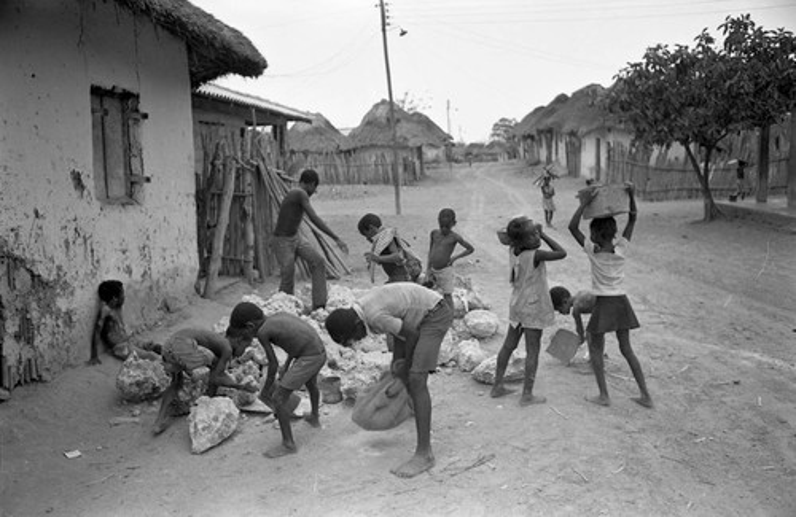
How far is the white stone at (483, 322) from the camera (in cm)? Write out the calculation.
Edge pixels: (462, 321), (500, 321)
Physical size ≈ 34.5 cm
Size in pixels = 500 - 462 = 38 px
Focal length ≈ 710 px
Depth = focal length * physical size / size in pixels = 710 * 34.5 / 38 = 644.6 cm
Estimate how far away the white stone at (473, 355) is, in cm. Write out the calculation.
Edge pixels: (471, 338), (471, 371)
Physical size ≈ 26.3 cm
Size in pixels = 371 - 338 = 33 px
Depth = focal length * physical size / size in pixels = 710 * 26.3 / 33 = 565.8 cm
